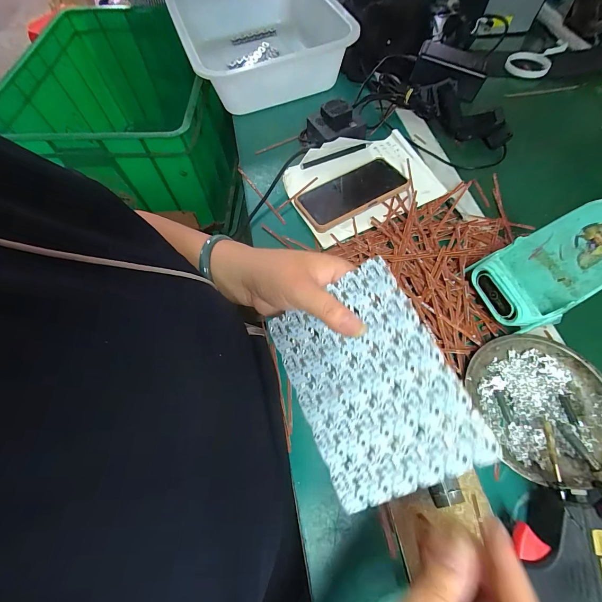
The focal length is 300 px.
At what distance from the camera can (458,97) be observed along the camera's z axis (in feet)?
1.877

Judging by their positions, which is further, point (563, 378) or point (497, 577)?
point (563, 378)

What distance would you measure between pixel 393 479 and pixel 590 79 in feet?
2.749

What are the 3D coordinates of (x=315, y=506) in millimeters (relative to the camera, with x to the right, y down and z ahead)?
(14, 201, 294)

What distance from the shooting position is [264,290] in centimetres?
24.3

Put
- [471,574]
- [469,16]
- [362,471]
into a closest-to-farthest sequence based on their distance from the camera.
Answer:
1. [471,574]
2. [362,471]
3. [469,16]

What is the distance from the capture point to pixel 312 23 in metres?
0.691

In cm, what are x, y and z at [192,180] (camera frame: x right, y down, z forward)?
(-26.7, -29.6, 74.3)

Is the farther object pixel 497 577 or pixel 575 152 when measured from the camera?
pixel 575 152

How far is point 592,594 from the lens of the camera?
0.228m

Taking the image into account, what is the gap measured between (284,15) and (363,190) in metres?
0.582

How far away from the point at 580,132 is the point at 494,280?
1.653 ft

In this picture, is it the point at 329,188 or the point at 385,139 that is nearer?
the point at 329,188

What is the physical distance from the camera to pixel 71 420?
277 mm

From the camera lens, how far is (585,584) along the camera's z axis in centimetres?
23.0

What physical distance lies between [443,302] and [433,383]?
0.196m

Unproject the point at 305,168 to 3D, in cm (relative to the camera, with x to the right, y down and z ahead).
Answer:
(0.7, -21.5, 49.1)

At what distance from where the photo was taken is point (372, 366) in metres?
0.215

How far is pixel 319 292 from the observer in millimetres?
226

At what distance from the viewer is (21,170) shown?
18.3cm

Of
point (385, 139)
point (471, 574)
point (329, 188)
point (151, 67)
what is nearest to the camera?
point (471, 574)

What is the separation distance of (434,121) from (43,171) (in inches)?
23.78

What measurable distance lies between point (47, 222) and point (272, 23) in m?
0.839
